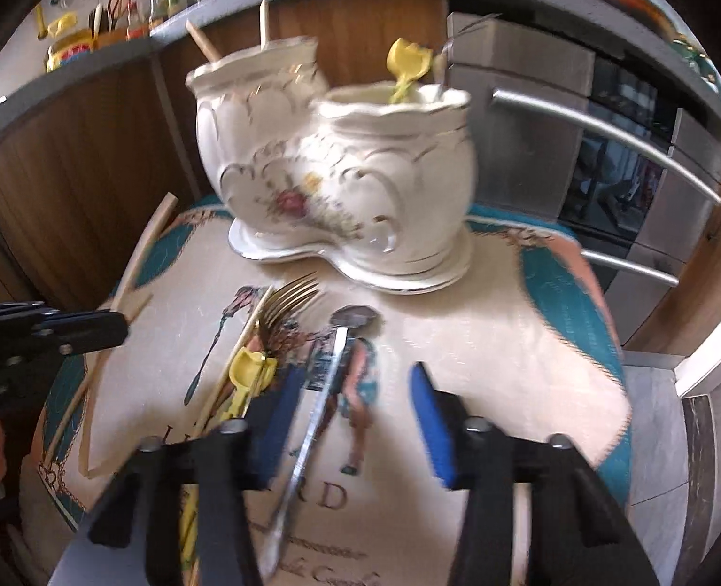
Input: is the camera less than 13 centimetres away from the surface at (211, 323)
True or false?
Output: False
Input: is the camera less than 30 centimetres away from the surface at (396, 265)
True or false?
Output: True
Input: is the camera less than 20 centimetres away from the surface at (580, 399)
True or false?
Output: True
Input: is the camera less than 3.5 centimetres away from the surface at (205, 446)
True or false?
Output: False
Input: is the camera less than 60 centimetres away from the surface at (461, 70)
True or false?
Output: True
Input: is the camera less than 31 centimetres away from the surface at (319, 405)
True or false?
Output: True
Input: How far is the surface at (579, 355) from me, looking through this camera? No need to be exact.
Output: About 14 centimetres
